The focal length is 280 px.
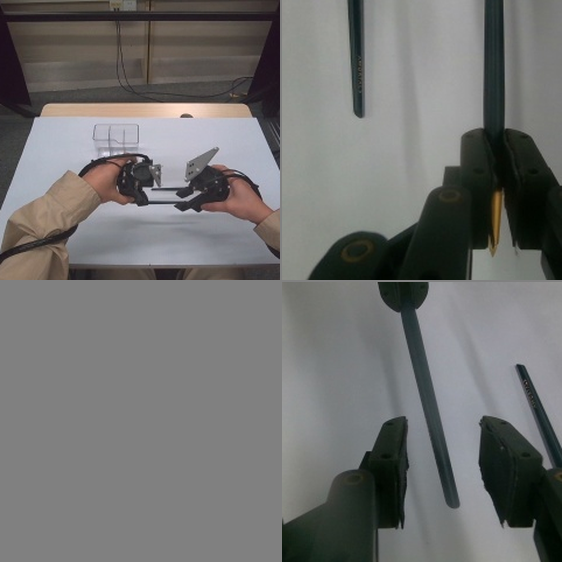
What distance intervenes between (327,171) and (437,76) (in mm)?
92

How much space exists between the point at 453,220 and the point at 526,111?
12.7 centimetres

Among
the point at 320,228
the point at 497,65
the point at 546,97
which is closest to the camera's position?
the point at 497,65

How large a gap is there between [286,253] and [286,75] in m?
0.112

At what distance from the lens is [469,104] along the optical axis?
173 millimetres

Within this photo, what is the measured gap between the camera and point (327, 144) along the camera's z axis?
0.612ft

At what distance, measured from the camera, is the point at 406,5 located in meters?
0.180

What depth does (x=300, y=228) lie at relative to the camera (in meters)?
0.188

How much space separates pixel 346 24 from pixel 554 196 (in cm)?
17.0

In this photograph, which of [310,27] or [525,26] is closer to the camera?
[525,26]

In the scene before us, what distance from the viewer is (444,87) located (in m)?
0.176

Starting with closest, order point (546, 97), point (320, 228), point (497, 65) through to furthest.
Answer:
point (497, 65) → point (546, 97) → point (320, 228)

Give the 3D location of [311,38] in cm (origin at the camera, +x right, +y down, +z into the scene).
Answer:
(-6.9, -6.5, 18.9)

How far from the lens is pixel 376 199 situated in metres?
0.181

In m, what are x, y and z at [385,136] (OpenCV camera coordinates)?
(-0.022, -0.002, 0.181)

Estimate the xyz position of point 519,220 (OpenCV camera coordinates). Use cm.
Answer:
(2.7, 2.2, 7.4)

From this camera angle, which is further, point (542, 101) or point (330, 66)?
point (330, 66)

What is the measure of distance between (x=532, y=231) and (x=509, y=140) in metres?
0.032

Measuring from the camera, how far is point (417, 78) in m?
0.179

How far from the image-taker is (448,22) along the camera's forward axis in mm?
176

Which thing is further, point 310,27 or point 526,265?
point 310,27

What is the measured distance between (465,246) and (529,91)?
138mm

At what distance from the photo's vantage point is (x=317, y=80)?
188 mm
